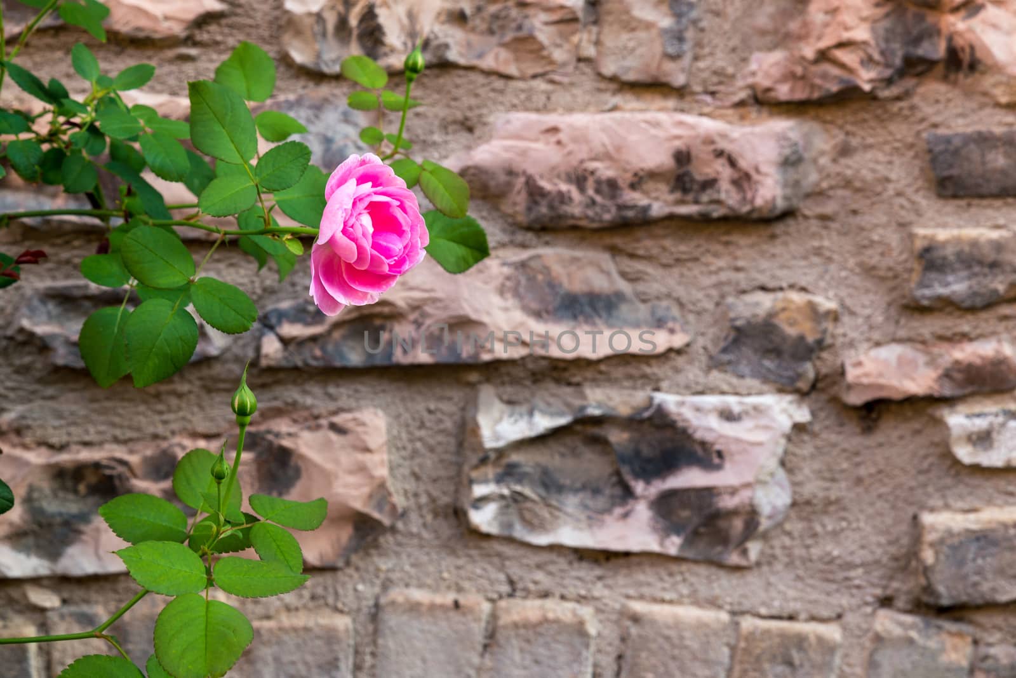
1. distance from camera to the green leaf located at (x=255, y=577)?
Estimated at 28.7 inches.
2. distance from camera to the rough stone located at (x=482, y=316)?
Estimated at 39.1 inches.
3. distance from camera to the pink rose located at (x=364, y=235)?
Estimated at 28.2 inches.
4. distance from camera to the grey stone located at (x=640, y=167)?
Estimated at 39.2 inches.
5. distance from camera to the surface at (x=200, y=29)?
Estimated at 39.6 inches.
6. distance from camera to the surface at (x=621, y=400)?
Estimated at 39.6 inches.
